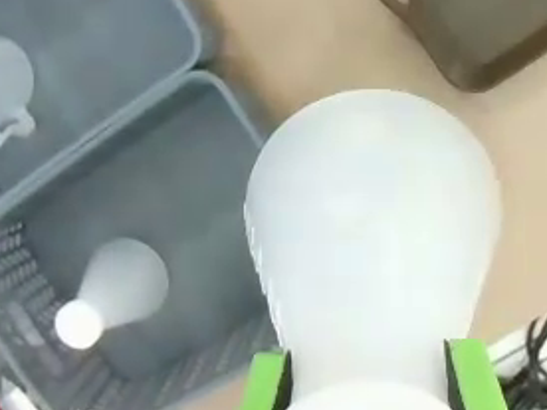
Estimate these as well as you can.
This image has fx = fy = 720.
> The flask at pixel (373, 240): more than 31 centimetres from the lens or not?
nope
> How far off is the flask at pixel (373, 240) from the spot at pixel (74, 335) in centimeters?
46.4 centimetres
> how far is it the spot at pixel (137, 165) to the spot at pixel (296, 266)
Answer in centimeters.
53.8 centimetres
